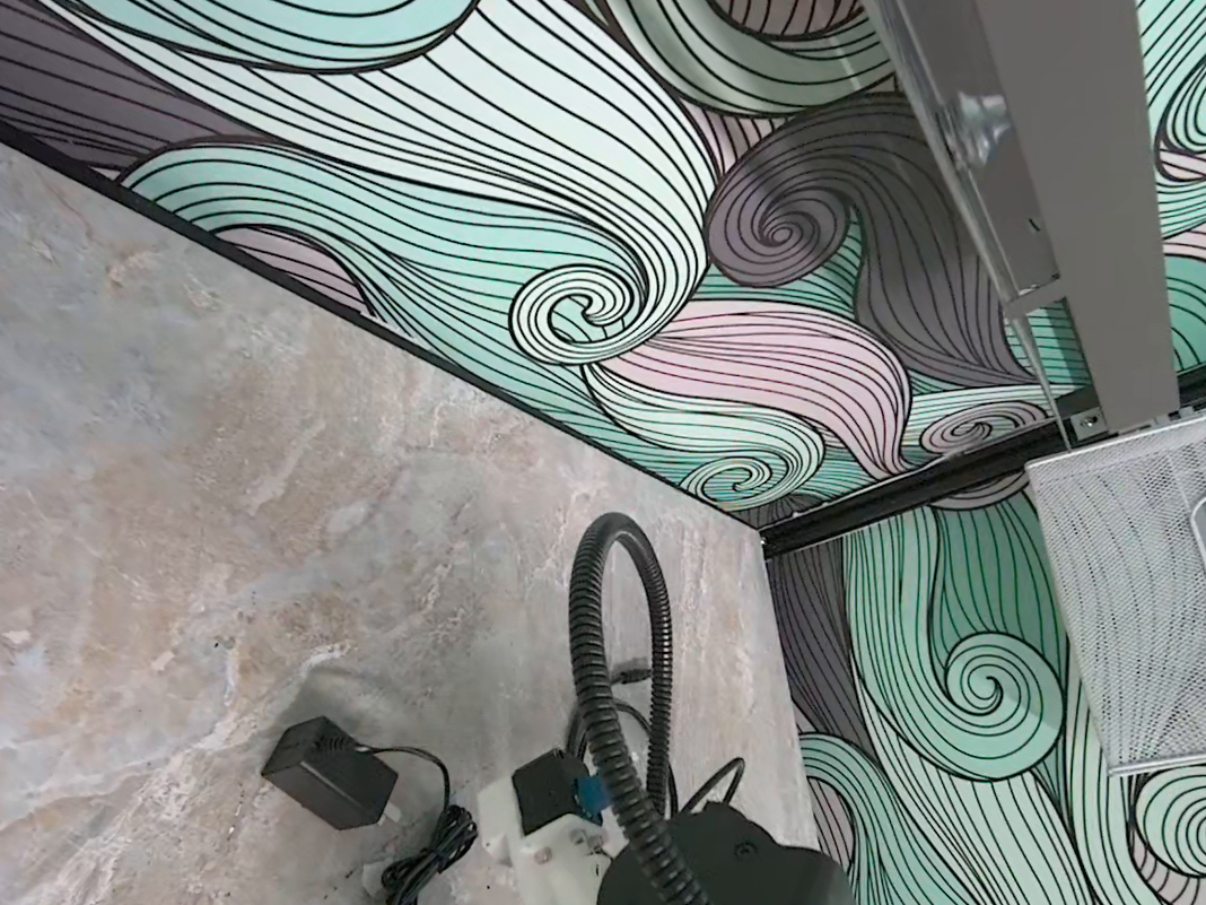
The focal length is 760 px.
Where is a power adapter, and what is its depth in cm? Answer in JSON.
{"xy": [332, 775], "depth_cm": 35.4}
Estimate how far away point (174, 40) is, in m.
0.35
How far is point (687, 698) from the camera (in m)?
0.68
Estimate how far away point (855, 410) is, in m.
0.74
